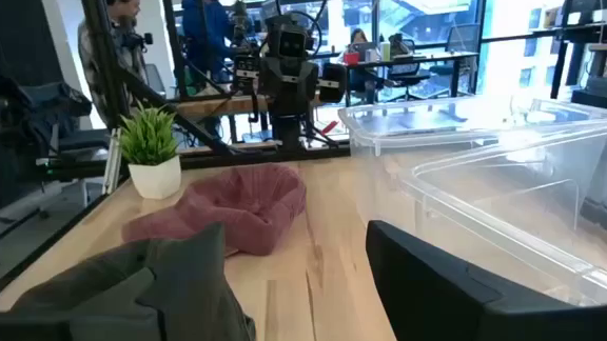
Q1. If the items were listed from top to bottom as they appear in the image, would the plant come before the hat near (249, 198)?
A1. yes

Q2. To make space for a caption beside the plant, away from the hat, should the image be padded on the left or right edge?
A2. left

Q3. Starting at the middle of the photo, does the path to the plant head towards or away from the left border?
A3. towards

